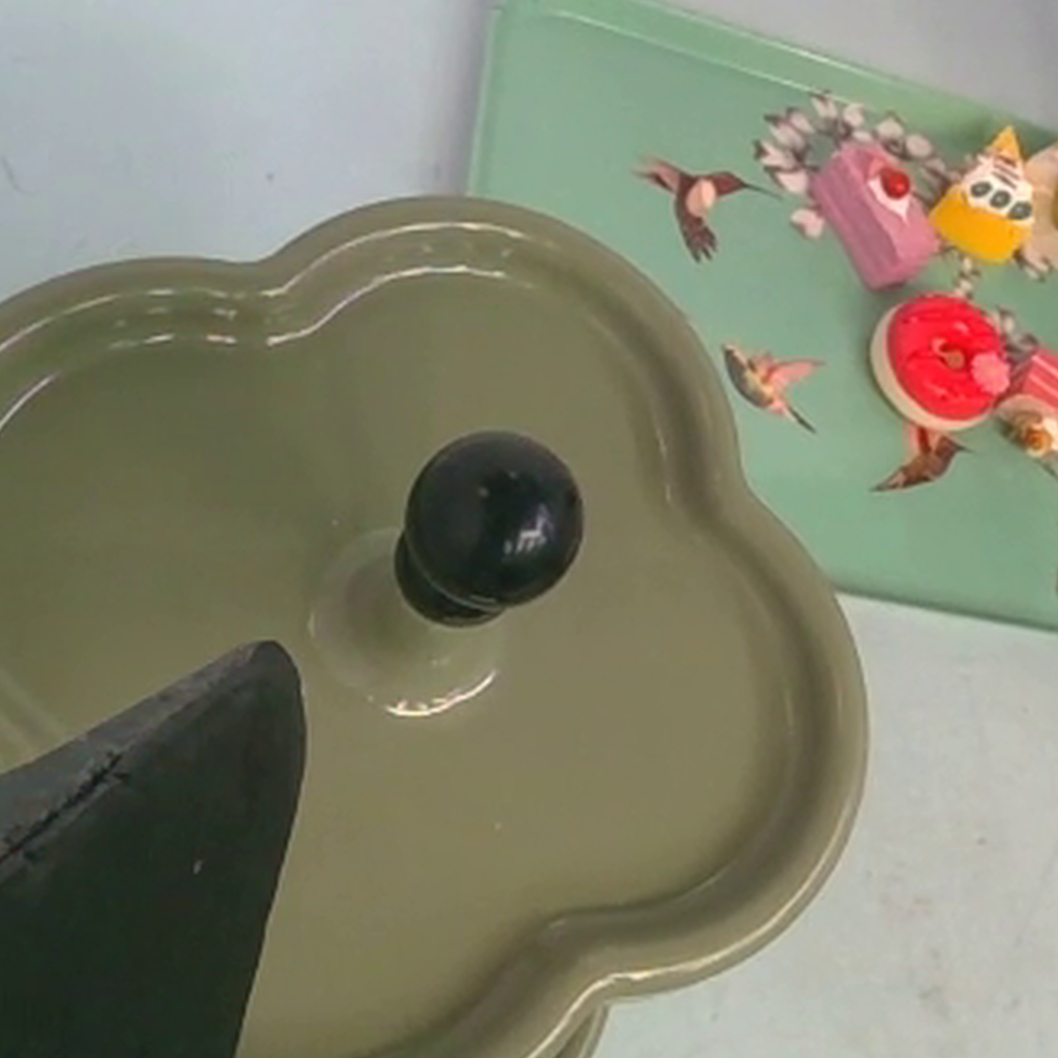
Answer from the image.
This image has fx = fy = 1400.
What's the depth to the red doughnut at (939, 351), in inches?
Estimated at 26.6 in.
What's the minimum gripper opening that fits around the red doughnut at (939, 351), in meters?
Looks like 0.067 m.
